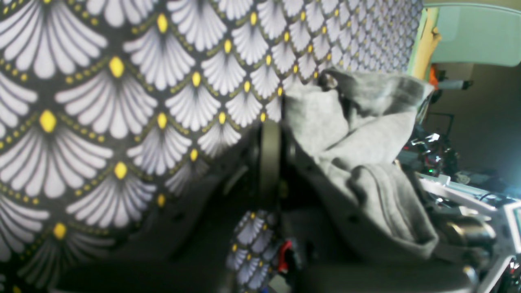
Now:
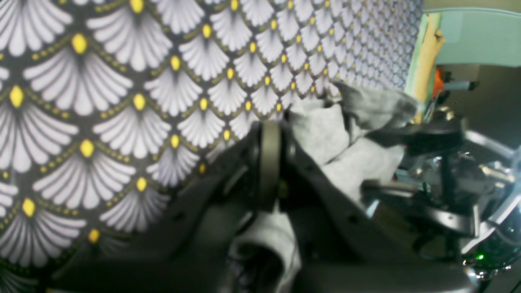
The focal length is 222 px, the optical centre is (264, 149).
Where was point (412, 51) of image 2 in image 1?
[411, 45]
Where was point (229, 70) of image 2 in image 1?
[227, 42]
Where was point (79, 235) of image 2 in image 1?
[42, 229]
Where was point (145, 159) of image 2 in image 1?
[124, 140]
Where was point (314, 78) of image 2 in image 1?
[317, 63]
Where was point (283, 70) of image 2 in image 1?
[286, 50]
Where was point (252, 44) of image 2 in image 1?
[253, 14]
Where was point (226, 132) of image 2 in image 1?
[222, 114]
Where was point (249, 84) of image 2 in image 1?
[248, 62]
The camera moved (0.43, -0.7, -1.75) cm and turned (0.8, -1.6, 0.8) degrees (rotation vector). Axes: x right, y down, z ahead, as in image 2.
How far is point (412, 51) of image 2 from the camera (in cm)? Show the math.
Match in image 1: (411, 45)
Lens distortion: small
Without the rotation = (411, 45) rotated by (-0.8, 1.6, -0.8) degrees = (418, 45)
Parallax in x = 418 - 412 = 6 px, too small to triangulate
Depth ≈ 58.9 cm
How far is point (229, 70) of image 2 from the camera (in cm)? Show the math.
Match in image 1: (227, 42)
Lens distortion: small
Without the rotation = (227, 42) rotated by (-0.8, 1.6, -0.8) degrees = (232, 47)
Parallax in y = 47 - 70 = -23 px
Pixels from centre = 47 - 149 = -102 px
Depth = (focal length · move down - pixels from centre · move ahead) / parallax = (222 · (-0.7) - (-102) · (-1.75)) / (-23) = (-155.4 - 178.5) / (-23) = -333.9 / (-23) = 14.5 cm
